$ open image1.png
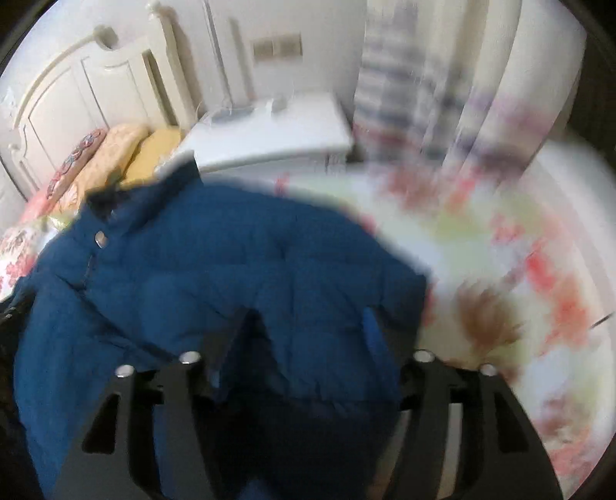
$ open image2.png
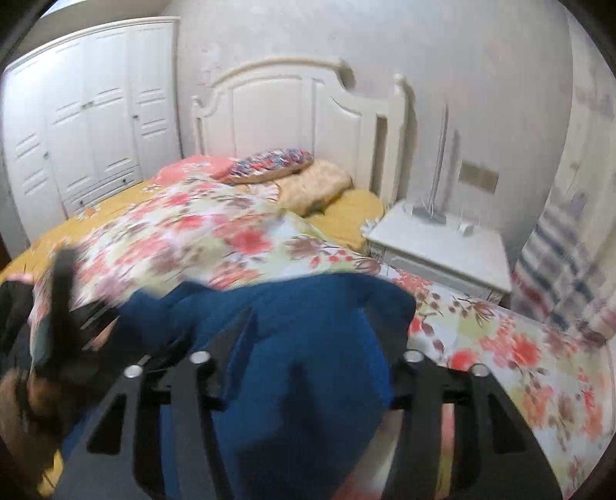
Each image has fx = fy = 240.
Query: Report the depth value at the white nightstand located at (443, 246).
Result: Around 28.1 in.
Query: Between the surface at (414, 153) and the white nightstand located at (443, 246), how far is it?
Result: Around 17.8 in.
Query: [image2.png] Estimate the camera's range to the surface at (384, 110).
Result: Around 32.7 in.
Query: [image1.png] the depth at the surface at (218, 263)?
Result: Around 5.5 in.
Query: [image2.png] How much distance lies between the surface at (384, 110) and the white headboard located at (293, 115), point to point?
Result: Around 19.5 in.
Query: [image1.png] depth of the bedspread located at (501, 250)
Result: Around 6.3 in.
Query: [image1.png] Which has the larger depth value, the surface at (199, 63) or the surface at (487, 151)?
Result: The surface at (199, 63).
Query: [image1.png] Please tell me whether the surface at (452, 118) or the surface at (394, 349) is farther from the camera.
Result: The surface at (452, 118).
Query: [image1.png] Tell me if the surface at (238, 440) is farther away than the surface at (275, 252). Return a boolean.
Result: False
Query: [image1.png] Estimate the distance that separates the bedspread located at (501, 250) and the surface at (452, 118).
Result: Around 12.7 in.
